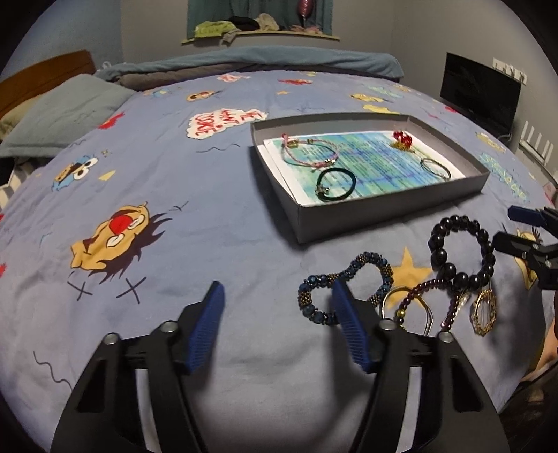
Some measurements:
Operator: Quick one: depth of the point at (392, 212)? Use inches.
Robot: 6.4in
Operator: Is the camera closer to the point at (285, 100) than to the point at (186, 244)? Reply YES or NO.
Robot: NO
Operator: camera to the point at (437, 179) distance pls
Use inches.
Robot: 8.6in
